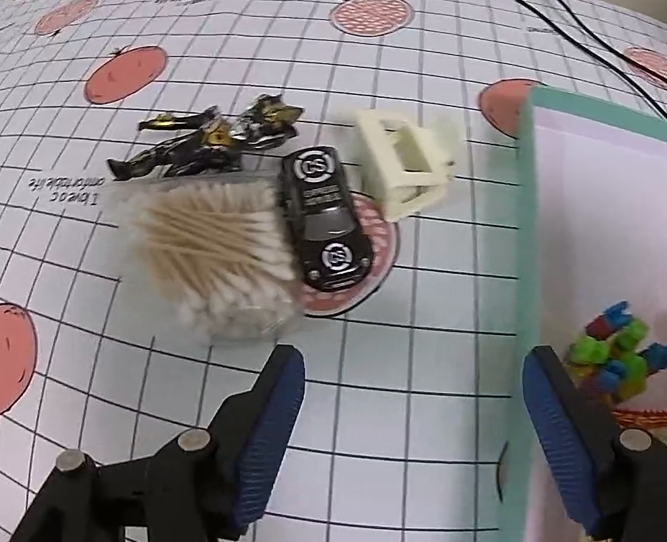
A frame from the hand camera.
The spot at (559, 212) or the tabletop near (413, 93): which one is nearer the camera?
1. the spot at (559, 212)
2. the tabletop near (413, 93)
1. the spot at (559, 212)
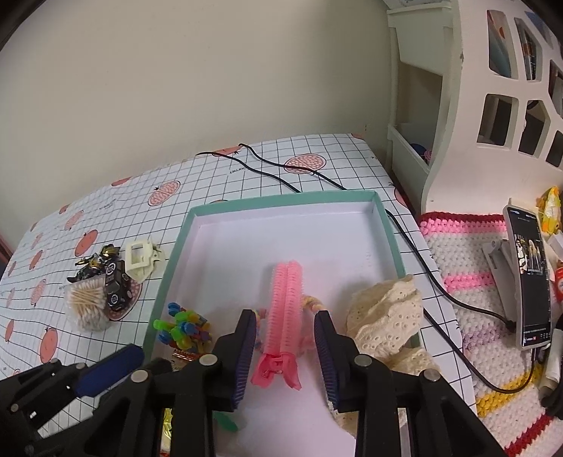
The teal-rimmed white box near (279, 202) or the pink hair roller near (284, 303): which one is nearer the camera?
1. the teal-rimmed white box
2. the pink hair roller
2. the pink hair roller
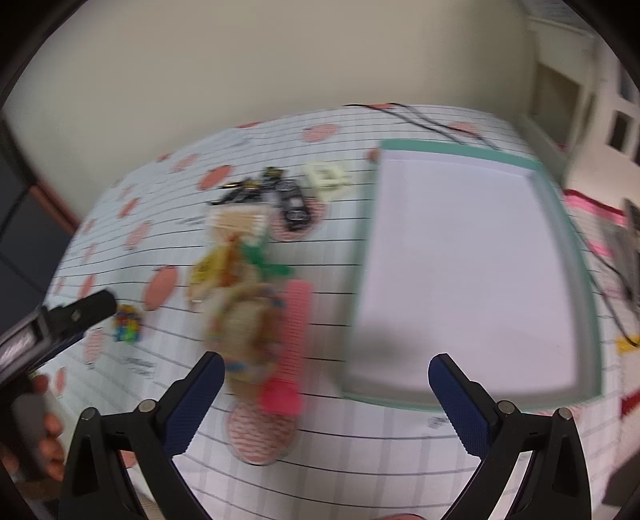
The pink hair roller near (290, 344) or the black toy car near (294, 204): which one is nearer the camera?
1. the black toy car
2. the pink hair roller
2. the pink hair roller
